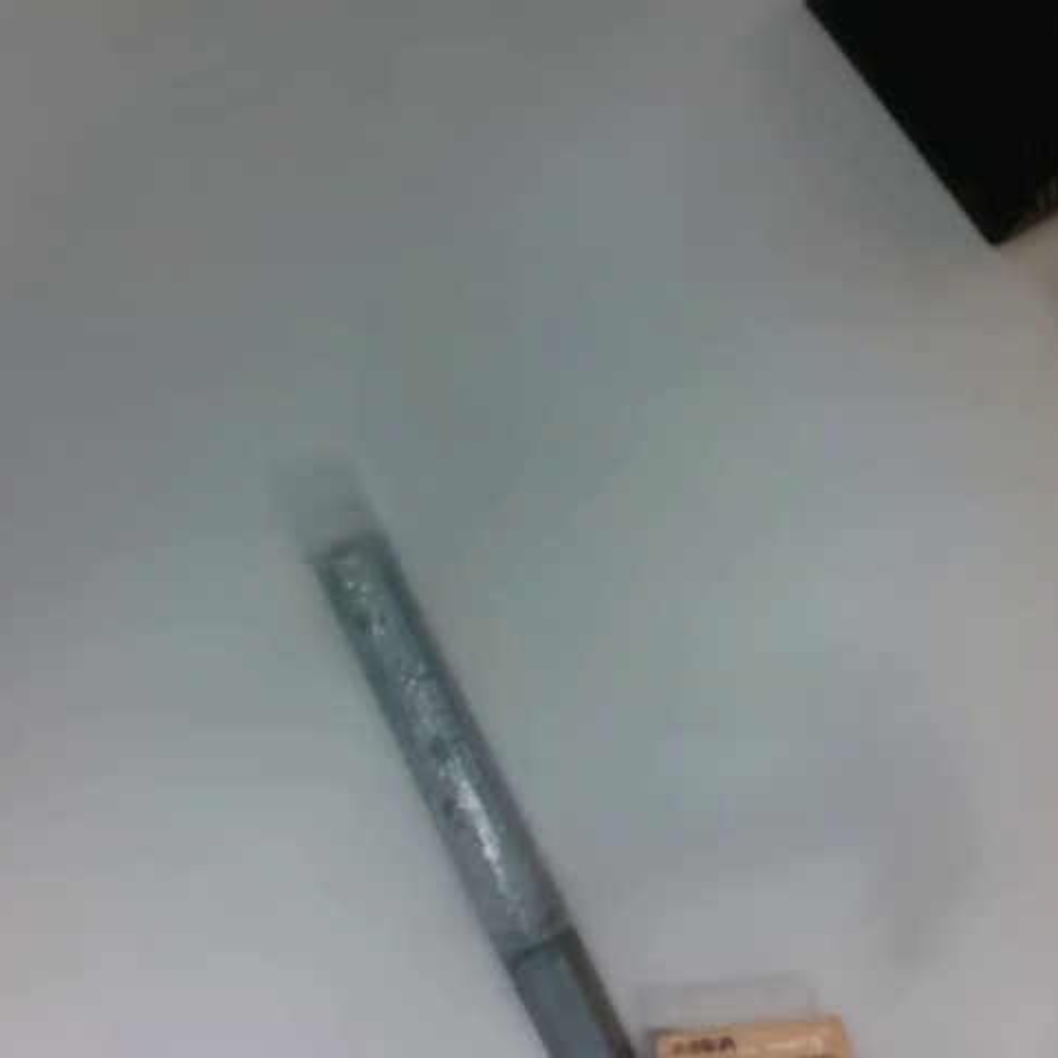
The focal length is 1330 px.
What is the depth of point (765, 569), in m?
0.260
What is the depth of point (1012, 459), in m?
0.268
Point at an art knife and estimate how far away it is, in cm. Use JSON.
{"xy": [457, 796], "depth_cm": 24.2}
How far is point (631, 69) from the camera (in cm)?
28.9
